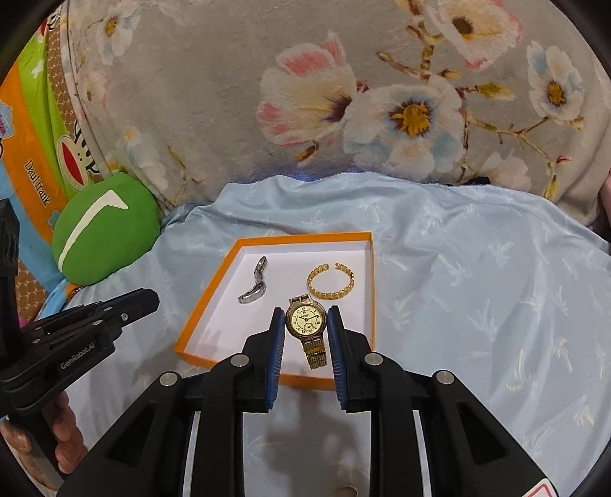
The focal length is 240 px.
Tell me how much more distant the point at column 354, row 449 is than the gold watch at column 306, row 320. Measure in millimetres. -> With the gold watch at column 306, row 320 set to zero depth, the point at column 354, row 449 sits at 26 millimetres.
depth of the point at column 268, row 102
Measure in millimetres. -> From the lens, the point at column 268, row 102 is about 331 millimetres away.
Tell me which of the point at column 438, row 353 and the point at column 462, row 202 is more distant from the lens. -> In terms of distance to the camera, between the point at column 438, row 353 and the point at column 462, row 202 the larger belongs to the point at column 462, row 202.
Straight-line distance, the point at column 462, row 202 to the gold watch at column 306, row 320 in millimetres? -> The point at column 462, row 202 and the gold watch at column 306, row 320 are 351 millimetres apart.
nearer the camera? the point at column 226, row 109 or the point at column 130, row 208 -> Of the point at column 226, row 109 and the point at column 130, row 208, the shallower in depth is the point at column 226, row 109.
What's the distance between the point at column 130, row 208 and the point at column 268, row 102 in millimetres? -> The distance of the point at column 130, row 208 from the point at column 268, row 102 is about 423 millimetres.
please estimate depth for the point at column 433, row 350
Measure in millimetres. -> The depth of the point at column 433, row 350 is 197 millimetres.
how far is the point at column 438, row 353 from the point at column 354, row 449 in real life
Measure in millimetres. -> The vector from the point at column 354, row 449 to the point at column 438, row 353 has a length of 120 millimetres.
